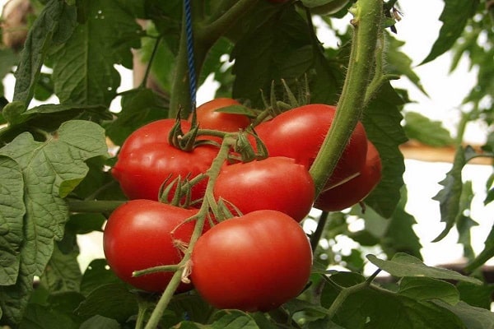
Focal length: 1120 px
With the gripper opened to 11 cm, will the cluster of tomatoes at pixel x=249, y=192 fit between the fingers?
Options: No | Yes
No
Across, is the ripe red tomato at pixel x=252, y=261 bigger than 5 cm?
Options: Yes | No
Yes
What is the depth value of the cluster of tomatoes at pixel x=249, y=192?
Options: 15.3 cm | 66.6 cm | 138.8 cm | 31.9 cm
66.6 cm
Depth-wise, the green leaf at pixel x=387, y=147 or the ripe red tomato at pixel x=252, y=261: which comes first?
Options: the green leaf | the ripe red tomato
the ripe red tomato
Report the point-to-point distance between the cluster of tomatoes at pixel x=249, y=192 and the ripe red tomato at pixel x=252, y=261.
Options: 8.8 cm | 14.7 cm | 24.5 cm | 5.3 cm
5.3 cm
